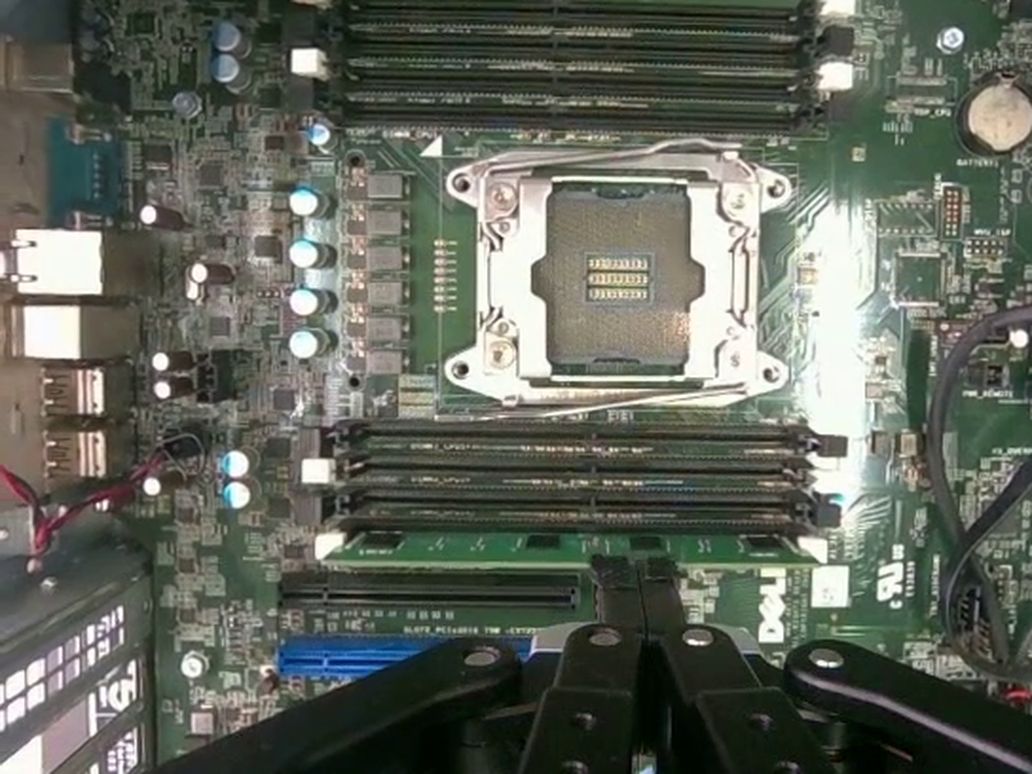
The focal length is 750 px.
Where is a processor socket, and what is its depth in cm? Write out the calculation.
Pixel: (617, 257)
Opposite edges: (479, 273), (757, 273)
Size in the image = 757 − 479 = 278 px
Actual size ≈ 8.3 cm
Distance = focal length × actual size / size in the image = 750 × 8.3 / 278 = 22.4 cm
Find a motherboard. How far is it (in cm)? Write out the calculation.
Pixel: (545, 281)
Opposite edges: (55, 359), (932, 376)
Size in the image = √((932 − 55)² + (376 − 359)²) = 877 px
Actual size ≈ 25.1 cm
Distance = focal length × actual size / size in the image = 750 × 25.1 / 877 = 21.5 cm
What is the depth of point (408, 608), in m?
0.231
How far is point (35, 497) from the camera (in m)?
0.203
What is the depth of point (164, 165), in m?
0.223
